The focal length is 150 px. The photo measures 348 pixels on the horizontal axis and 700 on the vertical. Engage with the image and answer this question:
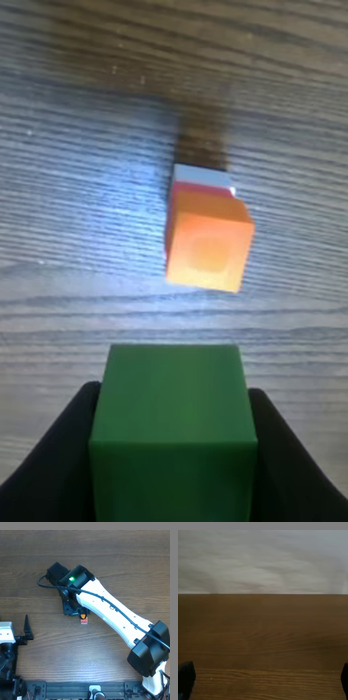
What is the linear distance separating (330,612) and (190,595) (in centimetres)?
55.8

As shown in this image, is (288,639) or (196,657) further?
(288,639)

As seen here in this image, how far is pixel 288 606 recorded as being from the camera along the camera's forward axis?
540 mm

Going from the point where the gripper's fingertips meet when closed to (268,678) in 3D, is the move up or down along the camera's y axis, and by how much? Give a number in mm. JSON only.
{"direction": "down", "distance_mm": 85}

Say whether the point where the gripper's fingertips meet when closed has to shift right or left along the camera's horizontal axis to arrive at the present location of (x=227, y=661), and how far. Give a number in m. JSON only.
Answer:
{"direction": "left", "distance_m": 0.078}

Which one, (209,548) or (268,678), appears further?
(209,548)

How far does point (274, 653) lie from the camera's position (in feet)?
1.131

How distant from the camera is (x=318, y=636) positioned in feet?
1.281

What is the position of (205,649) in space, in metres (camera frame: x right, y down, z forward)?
(-0.137, 0.082, 0.365)

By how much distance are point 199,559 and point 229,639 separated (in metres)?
0.362

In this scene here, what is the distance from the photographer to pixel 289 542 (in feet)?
1.745

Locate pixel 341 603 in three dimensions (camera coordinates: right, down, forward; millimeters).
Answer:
(285, -42, 545)

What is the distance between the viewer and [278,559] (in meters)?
0.564

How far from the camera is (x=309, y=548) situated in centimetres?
53.8

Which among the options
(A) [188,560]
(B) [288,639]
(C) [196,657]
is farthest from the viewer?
(A) [188,560]

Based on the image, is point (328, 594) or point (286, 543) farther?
point (328, 594)

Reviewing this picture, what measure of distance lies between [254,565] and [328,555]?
27.4 centimetres

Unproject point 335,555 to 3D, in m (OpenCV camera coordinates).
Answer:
(0.263, -0.213, 0.543)

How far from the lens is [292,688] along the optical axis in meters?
0.270

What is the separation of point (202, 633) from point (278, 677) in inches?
9.53

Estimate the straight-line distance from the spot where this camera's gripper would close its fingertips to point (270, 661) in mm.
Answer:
238

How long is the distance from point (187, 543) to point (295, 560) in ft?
1.289

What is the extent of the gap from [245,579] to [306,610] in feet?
0.880

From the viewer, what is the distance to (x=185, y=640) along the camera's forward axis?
1.298 ft

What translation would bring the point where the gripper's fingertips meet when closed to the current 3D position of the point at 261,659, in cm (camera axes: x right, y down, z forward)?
(-0.5, 6.0, 23.7)

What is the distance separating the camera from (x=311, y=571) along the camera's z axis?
22.82 inches

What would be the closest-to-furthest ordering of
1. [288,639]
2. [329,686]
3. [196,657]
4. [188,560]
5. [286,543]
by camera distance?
[329,686] → [196,657] → [288,639] → [286,543] → [188,560]
